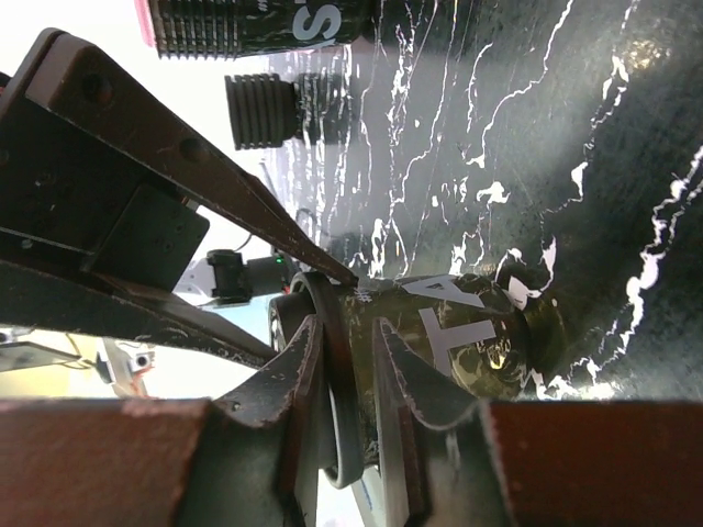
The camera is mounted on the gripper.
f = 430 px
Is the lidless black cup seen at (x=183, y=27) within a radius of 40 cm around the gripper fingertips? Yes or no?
Yes.
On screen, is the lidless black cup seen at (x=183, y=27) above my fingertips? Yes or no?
Yes.
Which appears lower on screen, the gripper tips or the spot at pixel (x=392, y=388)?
The spot at pixel (x=392, y=388).
